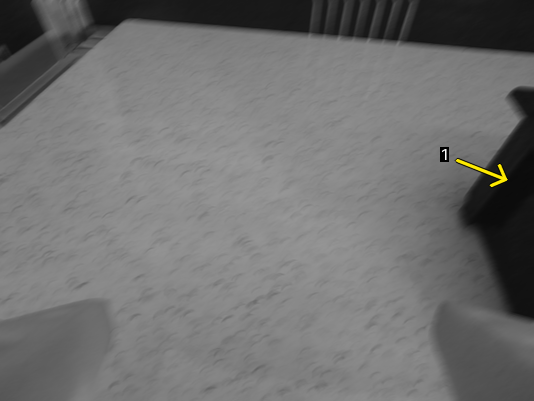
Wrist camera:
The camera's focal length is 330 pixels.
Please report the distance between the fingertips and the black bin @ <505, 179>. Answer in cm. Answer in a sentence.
It's 16.5cm.
